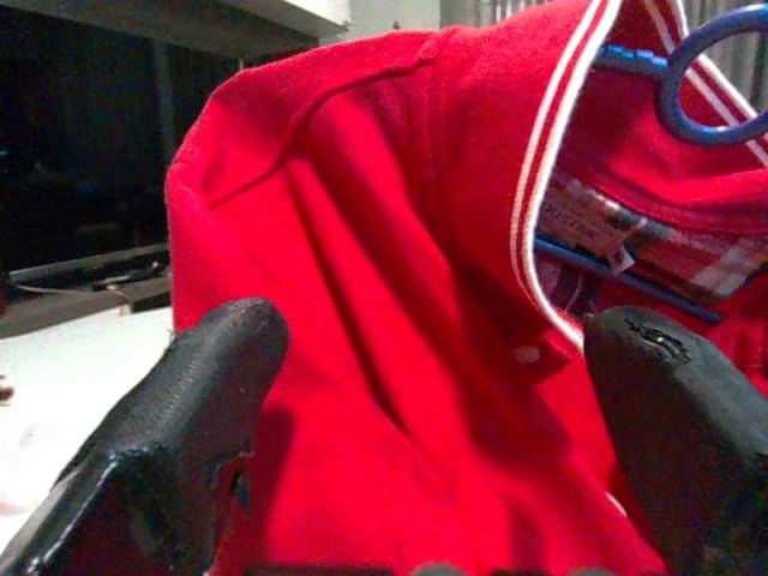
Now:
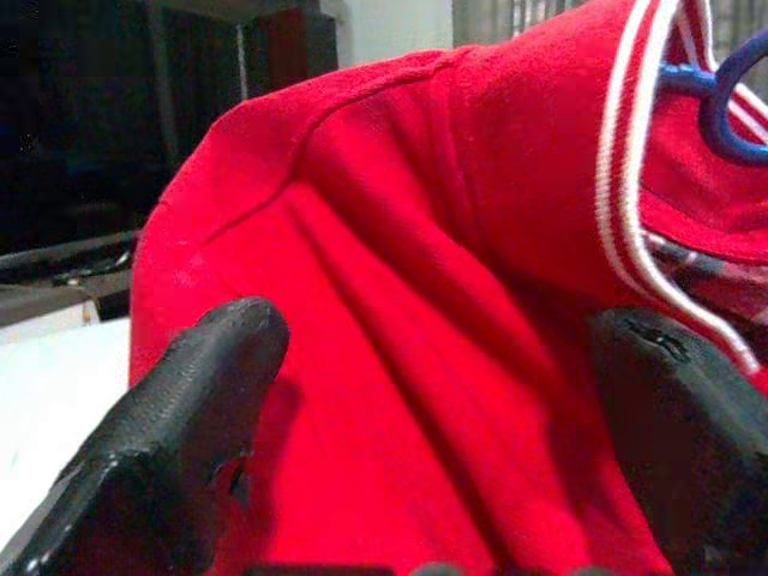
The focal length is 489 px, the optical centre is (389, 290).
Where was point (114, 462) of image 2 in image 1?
on the gripper
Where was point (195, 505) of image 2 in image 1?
on the gripper
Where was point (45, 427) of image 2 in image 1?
hidden
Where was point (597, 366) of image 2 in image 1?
on the gripper
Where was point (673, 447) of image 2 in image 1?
on the gripper
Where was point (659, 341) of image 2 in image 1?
on the gripper
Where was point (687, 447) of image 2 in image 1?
on the gripper
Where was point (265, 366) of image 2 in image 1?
on the gripper
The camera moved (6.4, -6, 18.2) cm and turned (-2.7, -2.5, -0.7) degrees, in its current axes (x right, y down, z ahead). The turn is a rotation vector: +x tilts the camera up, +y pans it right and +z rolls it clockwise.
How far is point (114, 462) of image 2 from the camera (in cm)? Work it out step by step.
Match in image 1: it moves with the camera, so can't triangulate
Depth: about 5.8 cm
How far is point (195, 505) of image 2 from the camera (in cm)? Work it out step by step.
Match in image 1: it moves with the camera, so can't triangulate
Depth: about 6.6 cm
